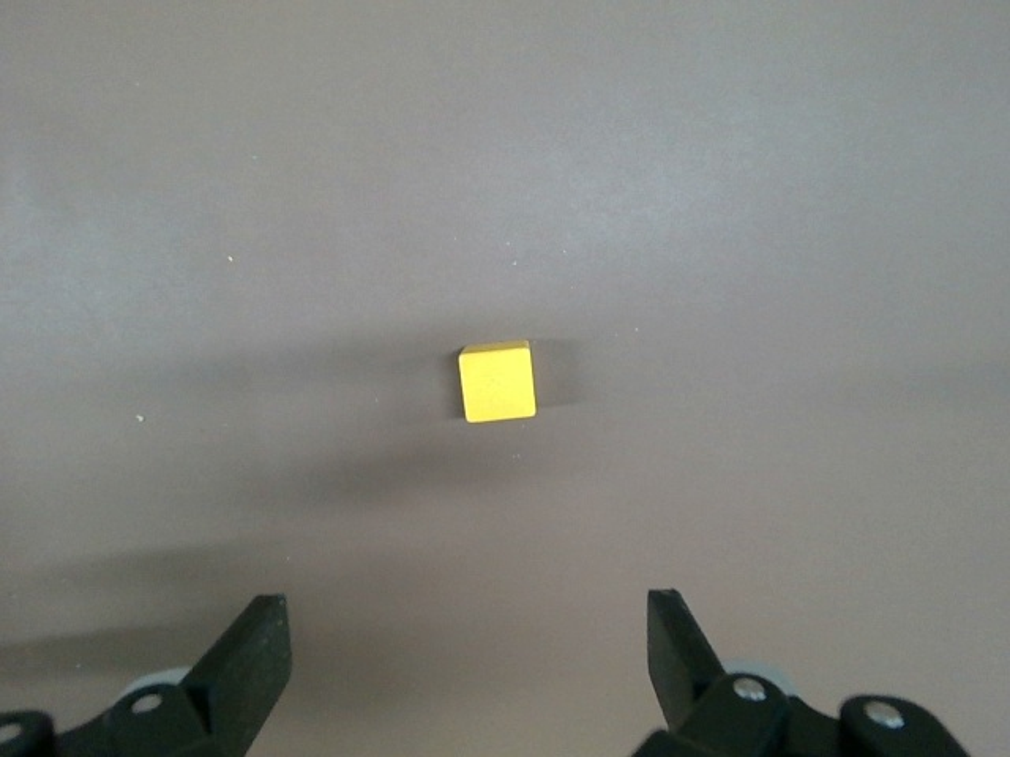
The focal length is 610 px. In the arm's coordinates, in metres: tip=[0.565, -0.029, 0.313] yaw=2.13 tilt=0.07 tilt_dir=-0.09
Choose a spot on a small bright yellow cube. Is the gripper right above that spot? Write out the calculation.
Small bright yellow cube: at (496, 371)
Where the gripper would land: (507, 395)
Error right in the image: about -0.007 m
Error up in the image: about 0.019 m
Image right, in the arm's axes = (cos(yaw), sin(yaw)) = (cos(2.13), sin(2.13)) = (-0.531, 0.848)
Image up, in the arm's axes = (-sin(yaw), cos(yaw)) = (-0.848, -0.531)
Move = error right * image right + error up * image up = -0.007 * (-0.531, 0.848) + 0.019 * (-0.848, -0.531) = (-0.012, -0.016) m
New position = tip + move = (0.565, -0.029) + (-0.012, -0.016) = (0.553, -0.045) m
Length of the move = sqrt((-0.012)^2 + (-0.016)^2) = 0.02000 m
Lined up (within 0.02 m)? 0.02000 >= 0.02, so no
